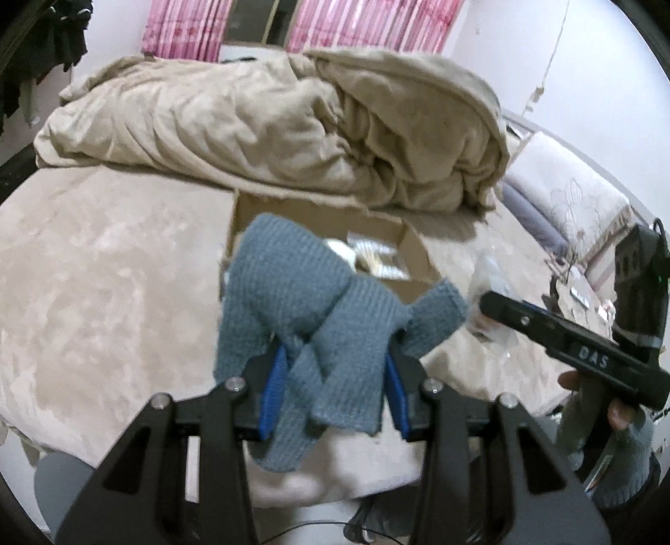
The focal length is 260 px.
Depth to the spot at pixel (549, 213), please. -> 89.4 centimeters
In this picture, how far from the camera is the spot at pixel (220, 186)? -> 41.5 centimeters
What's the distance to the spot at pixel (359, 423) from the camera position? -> 8.8 centimeters
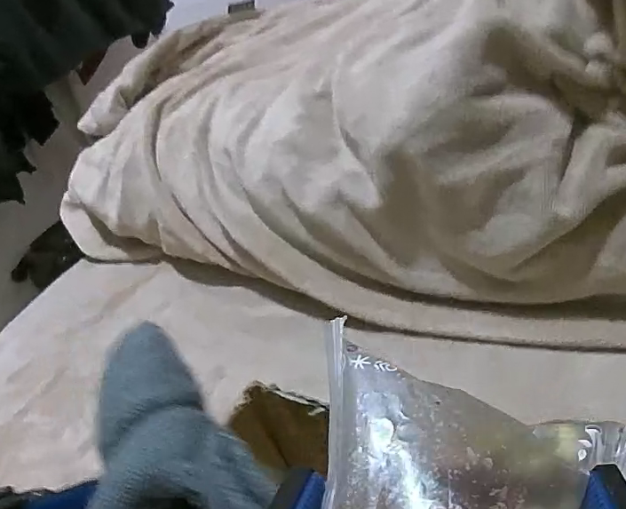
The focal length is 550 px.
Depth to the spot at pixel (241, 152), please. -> 46.9 centimeters
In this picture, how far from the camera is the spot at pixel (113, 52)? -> 174.3 centimeters
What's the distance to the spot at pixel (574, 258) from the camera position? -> 28.6 centimeters
